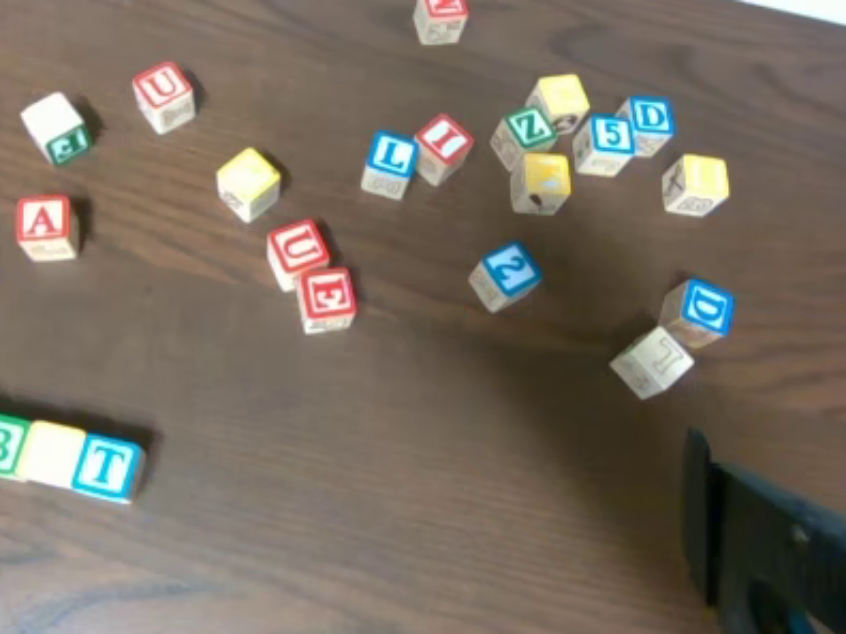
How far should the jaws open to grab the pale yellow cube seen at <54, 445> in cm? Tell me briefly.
About 3.0cm.
